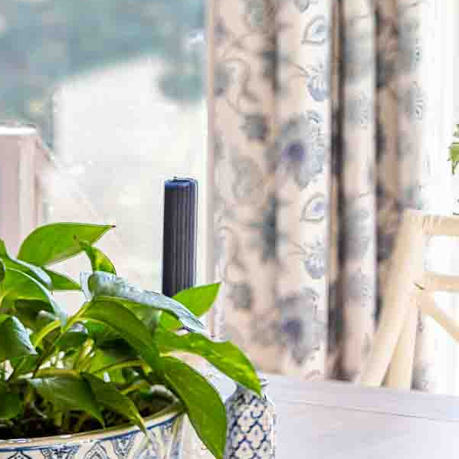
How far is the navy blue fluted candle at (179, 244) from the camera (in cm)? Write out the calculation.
Endpoints: (176, 177), (174, 297)
Actual size ≈ 10.0 cm
Size in pixels = √((176 − 174)² + (297 − 177)²) = 120 px
Focal length ≈ 3430 px
Depth = focal length × actual size ÷ size in pixels = 3430 × 10.0 ÷ 120 = 285.8 cm
